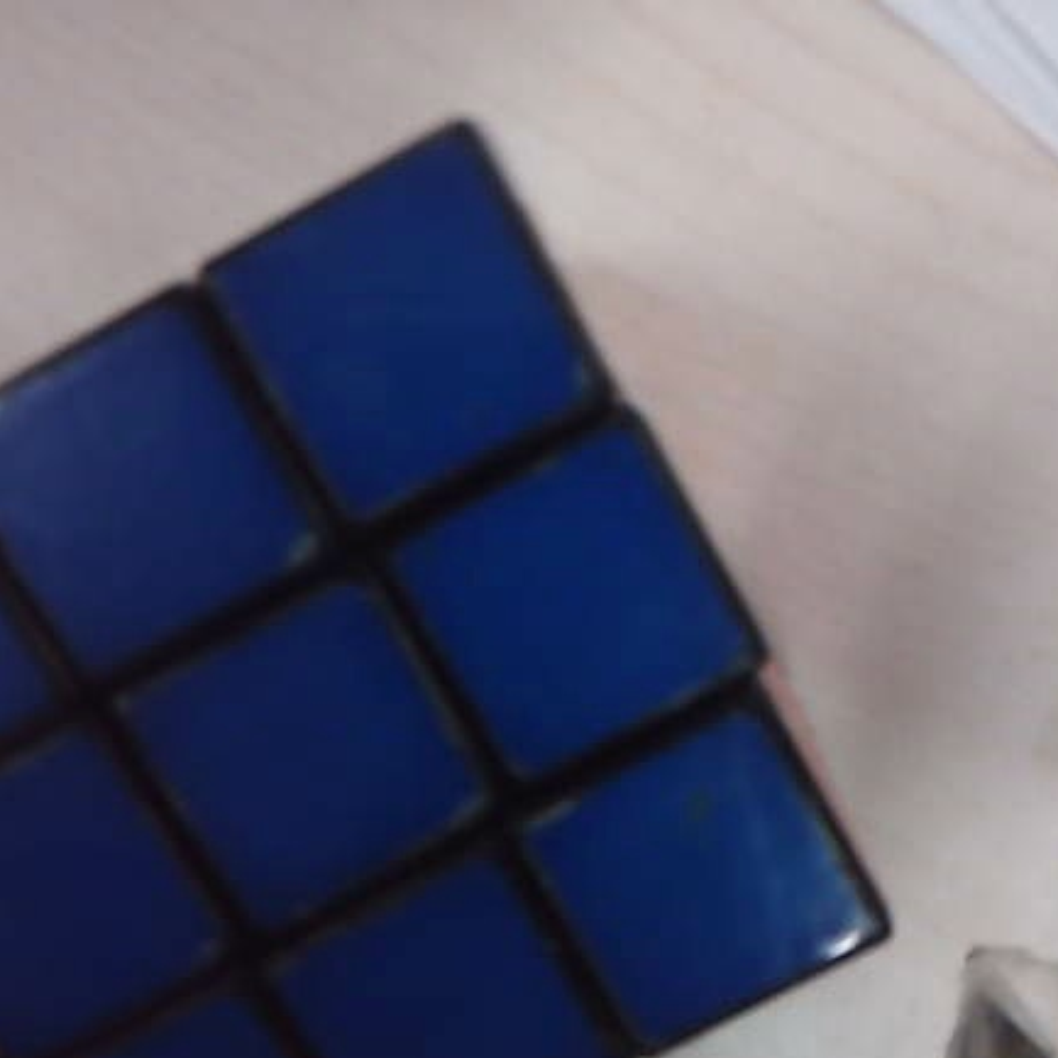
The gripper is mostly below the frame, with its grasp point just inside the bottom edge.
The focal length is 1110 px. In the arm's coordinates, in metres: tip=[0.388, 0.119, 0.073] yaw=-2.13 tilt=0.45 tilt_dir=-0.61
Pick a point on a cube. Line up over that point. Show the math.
Cube: pixel (304, 746)
Going straight down, the gripper lands at: (530, 1015)
Error right in the picture ≈ -0.012 m
Error up in the picture ≈ 0.029 m
Picture right, in the arm's axes = (cos(yaw), sin(yaw)) = (cos(-2.13), sin(-2.13)) = (-0.531, -0.848)
Picture up, in the arm's axes = (-sin(yaw), cos(yaw)) = (0.848, -0.531)
Move = error right × picture right + error up × picture up = -0.012 × (-0.531, -0.848) + 0.029 × (0.848, -0.531) = (0.031, -0.005) m
New position = tip + move = (0.388, 0.119) + (0.031, -0.005) = (0.419, 0.114) m
Length of the move = √(0.031² + (-0.005)²) = 0.031 m
Already lined up (within 0.02 m)? 0.031 ≥ 0.02, so no
